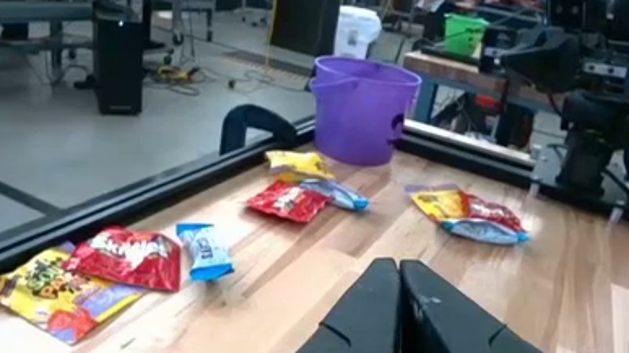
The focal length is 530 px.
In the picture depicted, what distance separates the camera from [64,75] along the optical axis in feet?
12.991

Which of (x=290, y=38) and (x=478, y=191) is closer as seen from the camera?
(x=478, y=191)

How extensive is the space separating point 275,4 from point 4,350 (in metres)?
5.185

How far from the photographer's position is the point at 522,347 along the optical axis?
6.7cm

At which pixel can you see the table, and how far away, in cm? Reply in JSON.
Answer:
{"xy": [611, 313], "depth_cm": 44.7}

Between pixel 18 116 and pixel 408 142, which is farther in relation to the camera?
pixel 18 116

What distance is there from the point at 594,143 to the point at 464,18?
139.5 centimetres

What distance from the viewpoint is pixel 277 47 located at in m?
5.452

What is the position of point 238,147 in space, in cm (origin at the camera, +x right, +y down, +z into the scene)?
(-10.1, -3.9, 72.2)

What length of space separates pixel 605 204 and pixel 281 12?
490.7 cm

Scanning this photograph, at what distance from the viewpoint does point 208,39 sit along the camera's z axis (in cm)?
541.8

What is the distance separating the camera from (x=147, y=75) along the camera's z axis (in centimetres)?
424.6

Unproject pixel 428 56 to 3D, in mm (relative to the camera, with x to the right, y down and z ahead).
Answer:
(405, -426, 1854)

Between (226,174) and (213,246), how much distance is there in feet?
0.608

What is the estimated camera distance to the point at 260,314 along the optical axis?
1.254 ft

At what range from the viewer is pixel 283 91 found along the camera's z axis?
437.6 cm

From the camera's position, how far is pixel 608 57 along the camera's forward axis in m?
0.507
